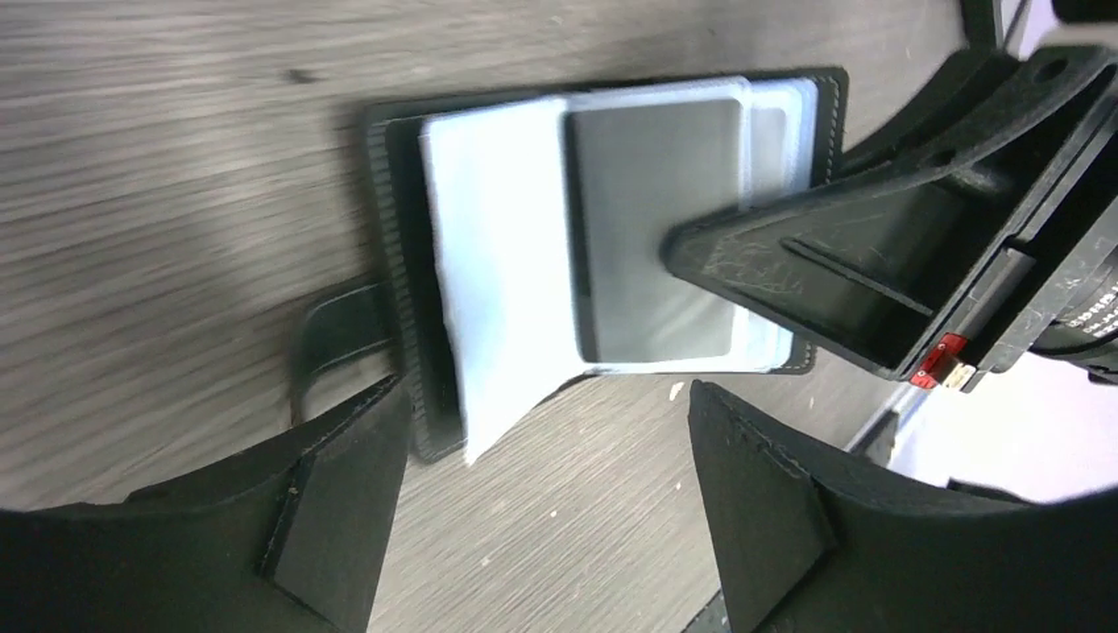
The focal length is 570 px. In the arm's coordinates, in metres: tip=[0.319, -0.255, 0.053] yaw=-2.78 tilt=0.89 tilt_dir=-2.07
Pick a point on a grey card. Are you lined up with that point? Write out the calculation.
Grey card: at (651, 231)
Going straight down, the gripper lands at: (471, 351)
Offset right in the picture ≈ 0.056 m
Offset up in the picture ≈ 0.032 m
Picture right, in the arm's axes = (cos(yaw), sin(yaw)) = (cos(-2.78), sin(-2.78)) = (-0.935, -0.354)
Picture up, in the arm's axes = (-sin(yaw), cos(yaw)) = (0.354, -0.935)
Move = offset right × picture right + offset up × picture up = 0.056 × (-0.935, -0.354) + 0.032 × (0.354, -0.935) = (-0.041, -0.050) m
Target = tip + move = (0.319, -0.255) + (-0.041, -0.050) = (0.278, -0.305) m
Distance to move = √((-0.041)² + (-0.050)²) = 0.065 m
Lined up (within 0.02 m)? 0.065 ≥ 0.02, so no
